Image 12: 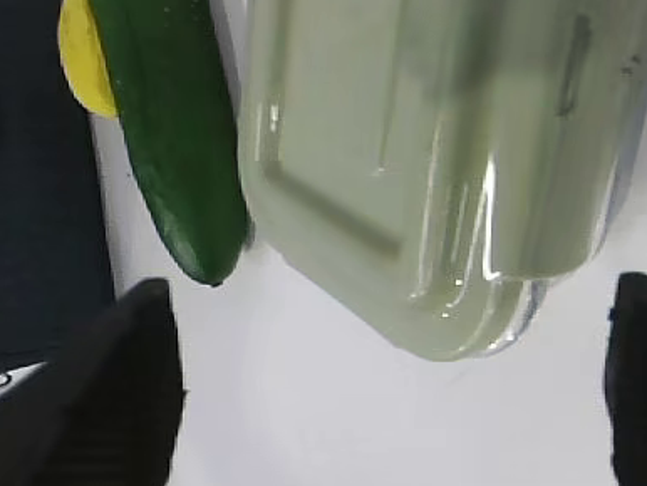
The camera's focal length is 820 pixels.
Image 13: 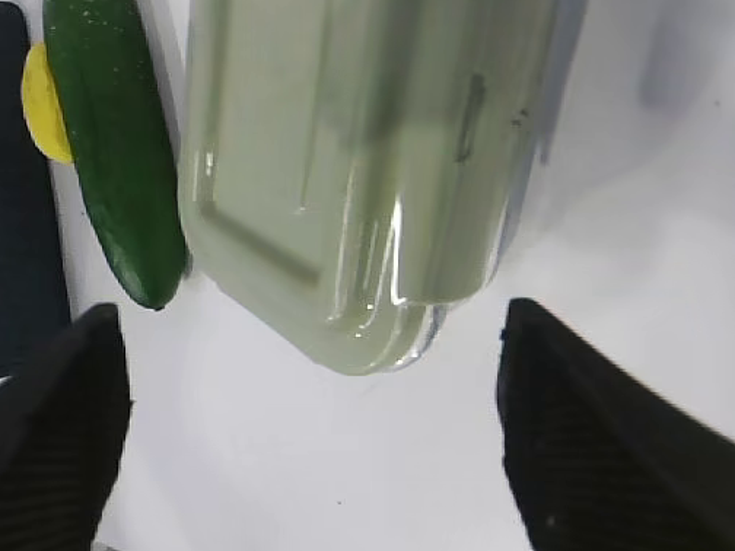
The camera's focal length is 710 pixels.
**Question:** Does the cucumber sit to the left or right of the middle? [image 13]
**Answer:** Left

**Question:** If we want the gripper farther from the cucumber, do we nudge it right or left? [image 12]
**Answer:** Right

